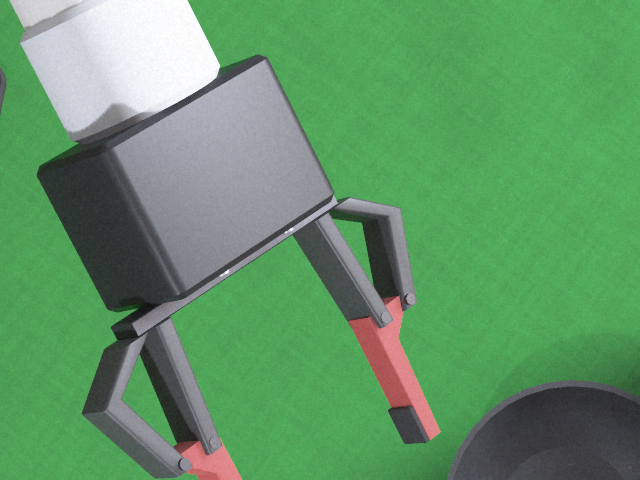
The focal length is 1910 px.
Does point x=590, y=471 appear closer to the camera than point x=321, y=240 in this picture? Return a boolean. false
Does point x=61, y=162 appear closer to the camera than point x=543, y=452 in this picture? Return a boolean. true
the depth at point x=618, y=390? The distance from the camera to point x=618, y=390 is 91.5 cm.
